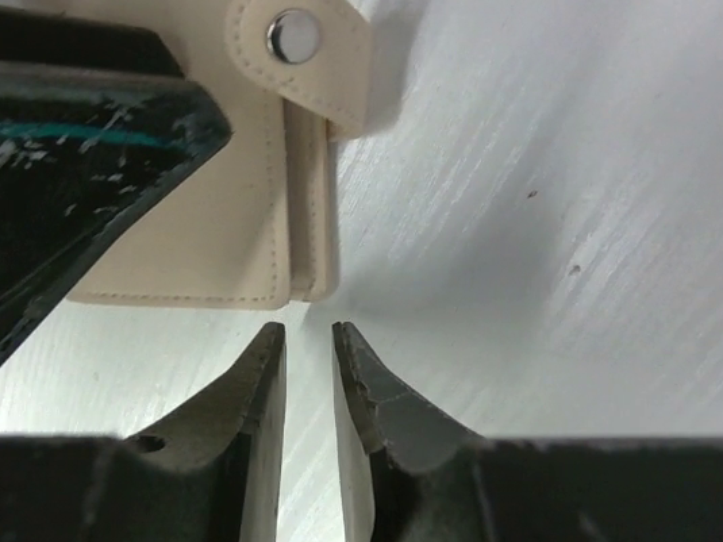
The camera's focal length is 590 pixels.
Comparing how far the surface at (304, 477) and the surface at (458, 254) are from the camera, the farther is the surface at (304, 477).
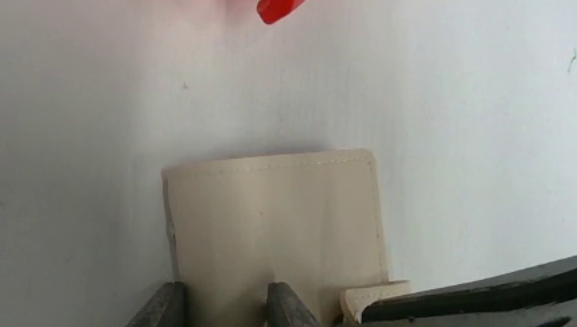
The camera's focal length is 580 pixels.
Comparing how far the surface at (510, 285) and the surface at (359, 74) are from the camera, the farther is the surface at (359, 74).
